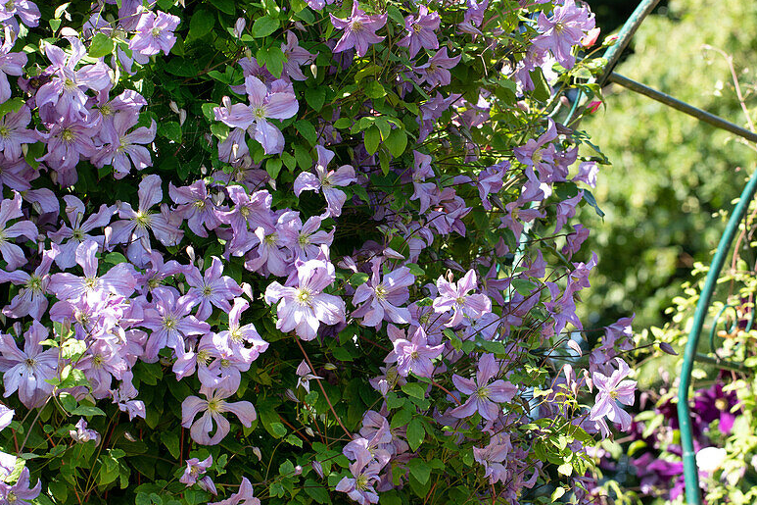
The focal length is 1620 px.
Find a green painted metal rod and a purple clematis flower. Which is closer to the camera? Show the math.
Green painted metal rod: at (730, 126), depth ≈ 291.8 cm
Purple clematis flower: at (27, 365), depth ≈ 175.4 cm
Compare the depths: 175.4 < 291.8
Closer: purple clematis flower
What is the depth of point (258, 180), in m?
1.91
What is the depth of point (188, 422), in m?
1.81
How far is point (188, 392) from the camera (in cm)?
184.9
